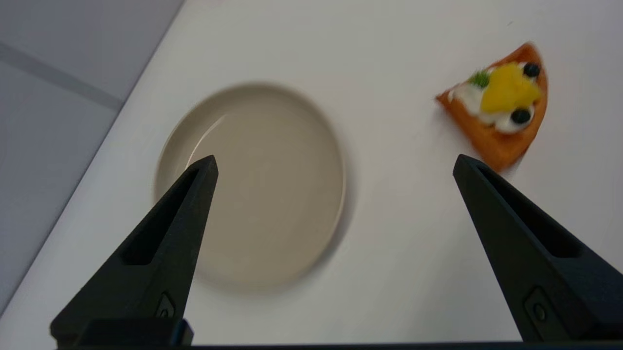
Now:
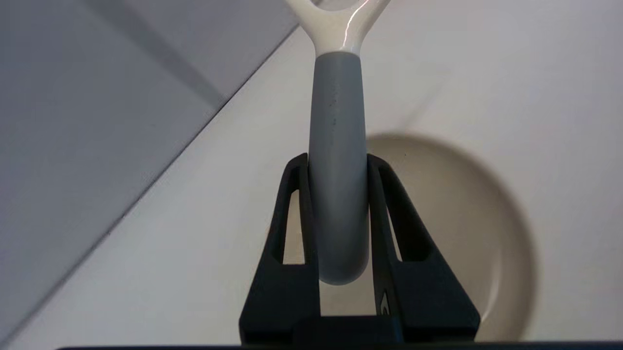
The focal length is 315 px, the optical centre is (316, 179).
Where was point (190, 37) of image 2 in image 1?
[60, 51]
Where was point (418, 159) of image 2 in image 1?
[264, 105]
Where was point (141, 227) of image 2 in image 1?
[76, 218]
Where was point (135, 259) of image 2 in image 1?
[75, 244]
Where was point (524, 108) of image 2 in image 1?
[343, 43]
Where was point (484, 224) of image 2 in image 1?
[319, 141]
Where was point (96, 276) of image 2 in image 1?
[47, 266]
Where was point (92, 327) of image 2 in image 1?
[49, 307]
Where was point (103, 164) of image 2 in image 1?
[20, 165]
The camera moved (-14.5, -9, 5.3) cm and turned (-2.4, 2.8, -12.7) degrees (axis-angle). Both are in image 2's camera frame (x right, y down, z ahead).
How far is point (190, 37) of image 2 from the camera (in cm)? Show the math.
Same point in image 1: (60, 51)
Lens distortion: small
Without the rotation = (60, 51) rotated by (2.4, -2.8, 12.7) degrees = (66, -29)
Disparity in x = 66 - 190 = -124 px
Pixels from centre = 66 - 316 = -250 px
Depth = (focal length × move right - pixels from centre × move ahead) / disparity = (315 × (-14.5) - (-250) × 5.3) / (-124) = (-4567.5 - (-1325)) / (-124) = -3242.5 / (-124) = 26.1 cm
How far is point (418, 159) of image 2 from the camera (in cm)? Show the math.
Same point in image 1: (264, 105)
Lens distortion: small
Without the rotation = (264, 105) rotated by (2.4, -2.8, 12.7) degrees = (267, 79)
Disparity in x = 267 - 418 = -151 px
Pixels from centre = 267 - 316 = -49 px
Depth = (focal length × move right - pixels from centre × move ahead) / disparity = (315 × (-14.5) - (-49) × 5.3) / (-151) = (-4567.5 - (-259.7)) / (-151) = -4307.8 / (-151) = 28.5 cm
